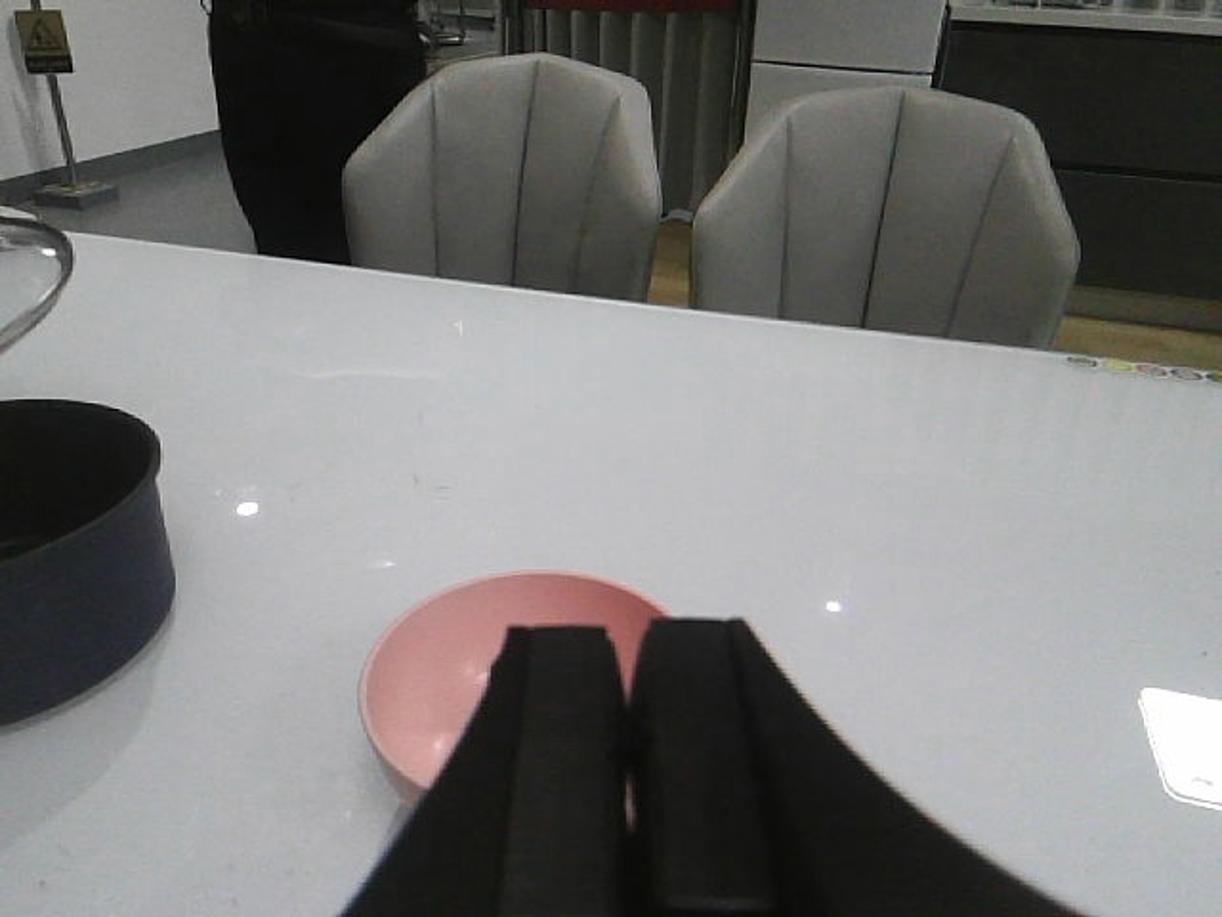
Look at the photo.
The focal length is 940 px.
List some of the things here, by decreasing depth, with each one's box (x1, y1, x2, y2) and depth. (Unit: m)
1. gray chair: [342, 53, 661, 300]; 1.366 m
2. gray chair: [691, 88, 1079, 346]; 1.193 m
3. black pot: [0, 399, 176, 724]; 0.401 m
4. pink bowl: [359, 571, 664, 799]; 0.396 m

